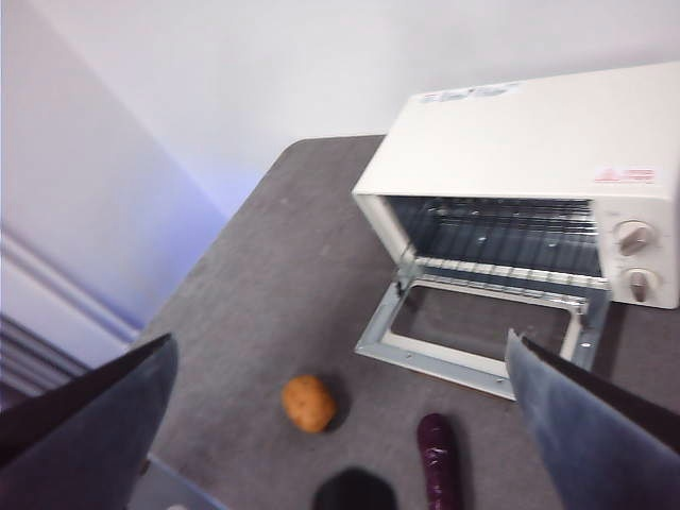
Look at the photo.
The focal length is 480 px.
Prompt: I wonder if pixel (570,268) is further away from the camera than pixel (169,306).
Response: Nope.

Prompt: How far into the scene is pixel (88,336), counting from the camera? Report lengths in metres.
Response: 1.520 m.

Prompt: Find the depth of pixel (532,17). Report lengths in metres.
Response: 0.728 m.

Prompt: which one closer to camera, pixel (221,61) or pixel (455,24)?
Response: Pixel (455,24).

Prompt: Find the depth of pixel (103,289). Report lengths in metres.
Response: 1.530 m.

